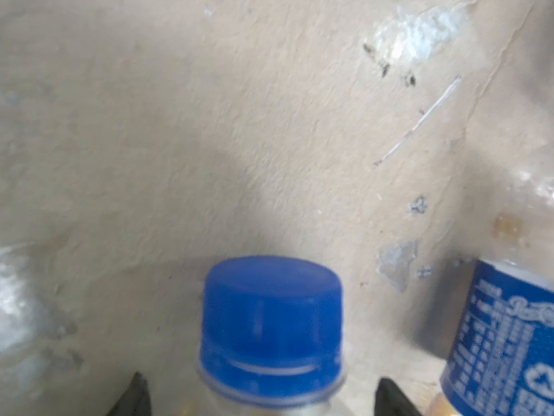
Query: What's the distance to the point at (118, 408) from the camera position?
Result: roughly 81mm
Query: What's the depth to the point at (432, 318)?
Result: roughly 133mm
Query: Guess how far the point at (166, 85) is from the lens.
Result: roughly 84mm
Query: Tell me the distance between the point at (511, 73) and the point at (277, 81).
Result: roughly 88mm
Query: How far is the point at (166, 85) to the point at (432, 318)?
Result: roughly 117mm
